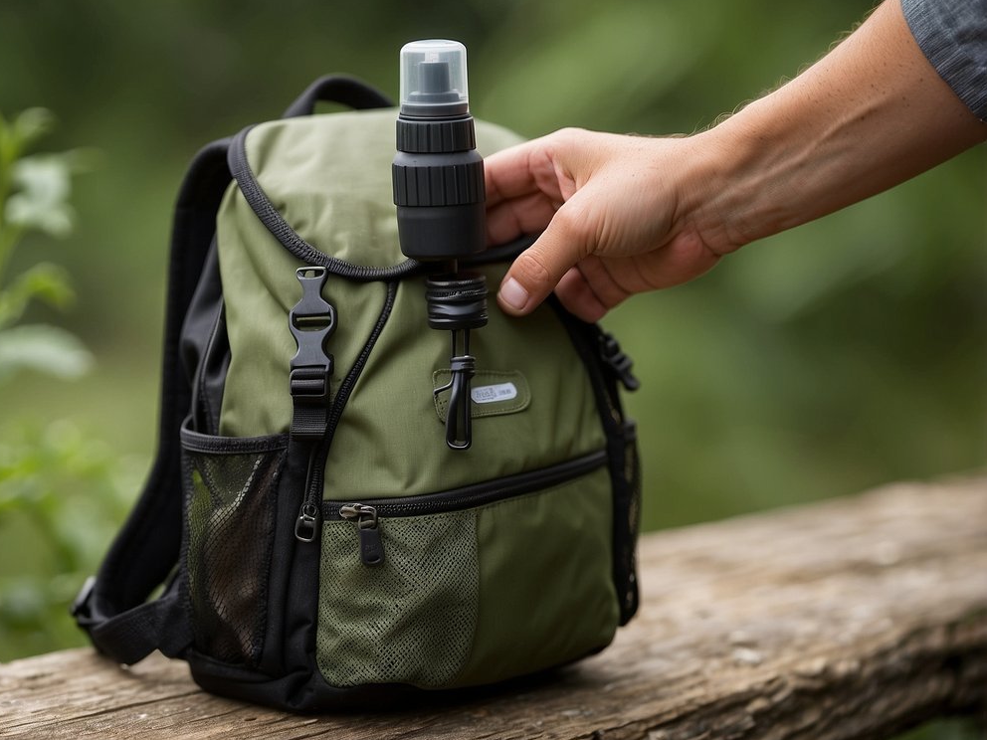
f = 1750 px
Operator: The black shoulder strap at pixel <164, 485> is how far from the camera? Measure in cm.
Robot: Approximately 103.1 centimetres.
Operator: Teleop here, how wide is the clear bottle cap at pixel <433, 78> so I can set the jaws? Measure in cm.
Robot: About 3.4 centimetres.
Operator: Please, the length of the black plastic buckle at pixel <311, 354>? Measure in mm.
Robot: Best guess, 89 millimetres.
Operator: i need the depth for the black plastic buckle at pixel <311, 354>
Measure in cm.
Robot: Estimated at 90.5 centimetres.
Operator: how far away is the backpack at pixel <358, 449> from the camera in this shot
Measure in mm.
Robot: Depth: 916 millimetres.
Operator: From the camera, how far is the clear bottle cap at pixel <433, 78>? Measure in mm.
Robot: It's about 901 millimetres away.
